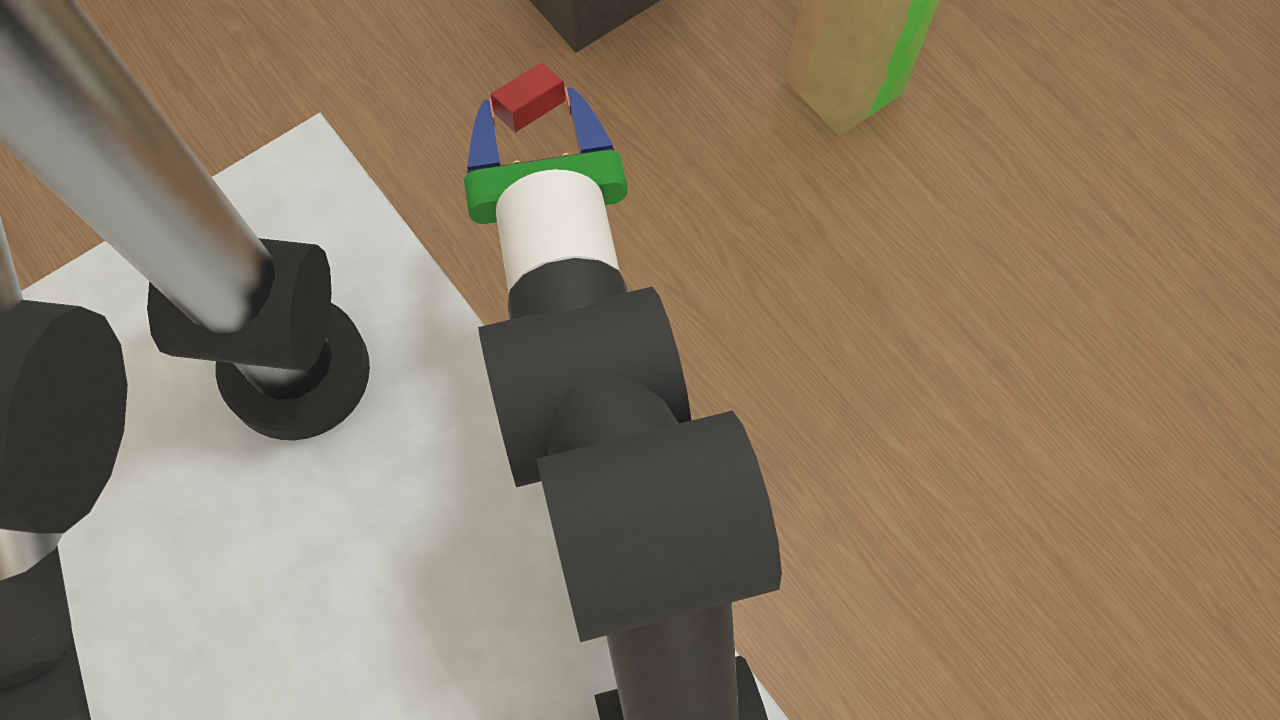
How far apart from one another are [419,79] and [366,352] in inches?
48.04

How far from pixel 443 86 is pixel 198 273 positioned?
1440 millimetres

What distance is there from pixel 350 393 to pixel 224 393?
0.342 ft

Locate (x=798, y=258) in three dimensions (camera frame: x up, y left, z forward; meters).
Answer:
(0.174, -0.272, 1.979)

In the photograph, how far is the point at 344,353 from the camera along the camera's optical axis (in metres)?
0.98

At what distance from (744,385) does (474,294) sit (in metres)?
0.48

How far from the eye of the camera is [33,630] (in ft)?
1.75

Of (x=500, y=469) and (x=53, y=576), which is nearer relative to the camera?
(x=53, y=576)

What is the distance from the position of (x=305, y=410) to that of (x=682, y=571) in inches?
19.13

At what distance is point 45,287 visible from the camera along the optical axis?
1034 mm

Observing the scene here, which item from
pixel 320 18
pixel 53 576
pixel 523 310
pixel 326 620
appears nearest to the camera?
pixel 53 576

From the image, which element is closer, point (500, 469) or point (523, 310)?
point (523, 310)

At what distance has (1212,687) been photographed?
1.73 m

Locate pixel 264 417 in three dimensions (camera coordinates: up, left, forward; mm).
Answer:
(-48, 311, 956)

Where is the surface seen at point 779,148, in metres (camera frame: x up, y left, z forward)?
(0.377, -0.249, 2.057)

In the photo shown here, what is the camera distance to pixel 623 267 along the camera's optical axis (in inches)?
77.51

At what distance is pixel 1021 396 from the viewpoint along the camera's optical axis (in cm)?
189.4

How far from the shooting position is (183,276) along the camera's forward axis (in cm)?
72.1

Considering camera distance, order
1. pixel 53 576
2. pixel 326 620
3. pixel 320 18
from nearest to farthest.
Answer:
1. pixel 53 576
2. pixel 326 620
3. pixel 320 18

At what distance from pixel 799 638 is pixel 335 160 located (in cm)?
104.6

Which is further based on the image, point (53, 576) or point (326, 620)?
point (326, 620)

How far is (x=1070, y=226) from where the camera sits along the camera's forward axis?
2.01 meters

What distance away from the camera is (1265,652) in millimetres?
1752
